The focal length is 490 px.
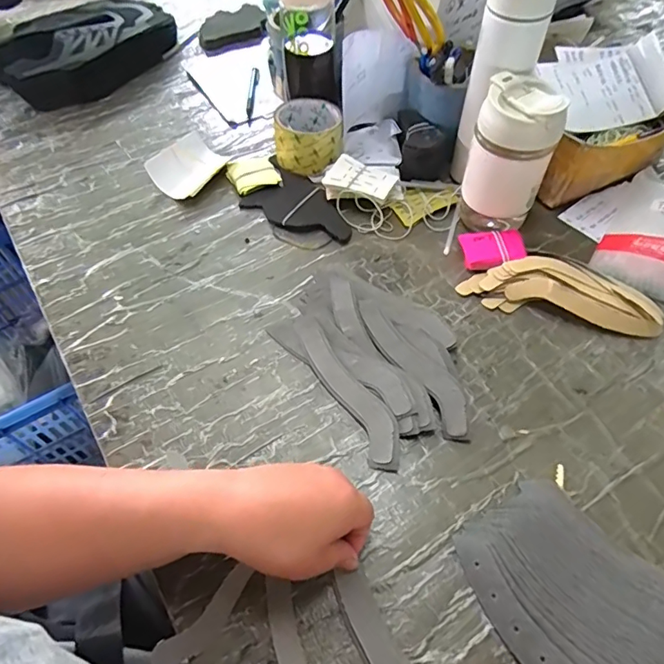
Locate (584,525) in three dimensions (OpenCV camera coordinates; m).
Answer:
(0.195, 0.149, 0.378)

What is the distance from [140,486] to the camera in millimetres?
318

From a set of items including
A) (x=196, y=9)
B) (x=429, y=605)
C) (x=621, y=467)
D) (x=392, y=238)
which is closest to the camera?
(x=429, y=605)

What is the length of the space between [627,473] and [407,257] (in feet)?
0.987

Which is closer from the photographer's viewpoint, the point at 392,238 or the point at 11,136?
the point at 392,238

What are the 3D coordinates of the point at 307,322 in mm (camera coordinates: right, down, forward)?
(-25, -10, 495)

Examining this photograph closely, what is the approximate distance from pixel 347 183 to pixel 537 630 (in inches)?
18.72

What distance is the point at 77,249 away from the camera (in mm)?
574

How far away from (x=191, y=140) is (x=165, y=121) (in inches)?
4.47

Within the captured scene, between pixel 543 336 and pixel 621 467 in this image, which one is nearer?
pixel 621 467

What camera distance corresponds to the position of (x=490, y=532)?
373 millimetres

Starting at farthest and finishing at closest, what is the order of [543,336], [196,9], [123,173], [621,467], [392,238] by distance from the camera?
[196,9] → [123,173] → [392,238] → [543,336] → [621,467]

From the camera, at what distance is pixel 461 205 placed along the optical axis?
1.947 ft

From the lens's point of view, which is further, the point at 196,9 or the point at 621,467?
the point at 196,9

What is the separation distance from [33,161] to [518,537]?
2.442 ft

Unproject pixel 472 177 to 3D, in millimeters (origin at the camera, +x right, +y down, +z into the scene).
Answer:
(157, -172, 546)

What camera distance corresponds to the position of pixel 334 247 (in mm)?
570

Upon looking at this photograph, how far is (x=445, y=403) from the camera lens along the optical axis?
0.439 m

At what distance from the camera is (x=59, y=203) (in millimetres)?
623

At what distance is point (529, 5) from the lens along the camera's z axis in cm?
46.3

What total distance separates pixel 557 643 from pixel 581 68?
2.038 feet

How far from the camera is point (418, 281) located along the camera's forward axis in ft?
1.776

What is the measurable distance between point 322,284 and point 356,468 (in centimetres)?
19.9
